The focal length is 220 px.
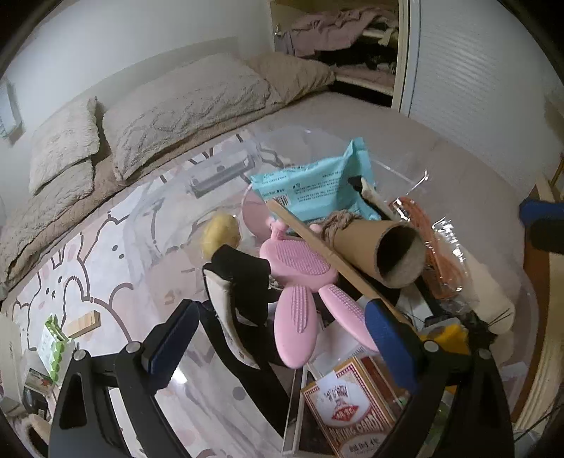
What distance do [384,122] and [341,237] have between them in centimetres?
71.1

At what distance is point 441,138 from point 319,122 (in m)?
0.467

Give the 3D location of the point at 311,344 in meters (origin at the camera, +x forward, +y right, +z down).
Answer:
(0.116, 0.019, 0.060)

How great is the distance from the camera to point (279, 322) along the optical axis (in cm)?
12.7

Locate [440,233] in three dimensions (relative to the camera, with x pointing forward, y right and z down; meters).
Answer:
(0.164, 0.152, -0.008)

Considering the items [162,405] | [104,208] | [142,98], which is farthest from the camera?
[142,98]

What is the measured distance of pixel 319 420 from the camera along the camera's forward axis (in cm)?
11.4

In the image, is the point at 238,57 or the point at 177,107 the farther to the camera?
the point at 238,57

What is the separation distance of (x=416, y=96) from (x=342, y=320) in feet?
2.938

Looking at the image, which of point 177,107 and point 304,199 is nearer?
point 304,199

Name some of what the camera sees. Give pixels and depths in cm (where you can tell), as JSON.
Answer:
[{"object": "cardboard tube", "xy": [381, 247]}, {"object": "green packet", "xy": [53, 342]}, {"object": "clear plastic container", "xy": [219, 176]}, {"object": "teal packet", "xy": [317, 190], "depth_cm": 22.9}, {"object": "wooden block", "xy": [83, 322]}, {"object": "yellow ball", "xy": [220, 234], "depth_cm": 22.5}]

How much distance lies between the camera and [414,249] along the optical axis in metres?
0.123

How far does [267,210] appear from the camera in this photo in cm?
27.2

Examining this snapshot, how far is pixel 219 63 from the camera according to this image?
2.218 ft

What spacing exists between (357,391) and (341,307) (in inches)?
2.54

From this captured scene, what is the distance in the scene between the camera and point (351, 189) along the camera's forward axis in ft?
0.758

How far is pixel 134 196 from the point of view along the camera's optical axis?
51.9cm

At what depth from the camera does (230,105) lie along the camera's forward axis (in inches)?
26.56
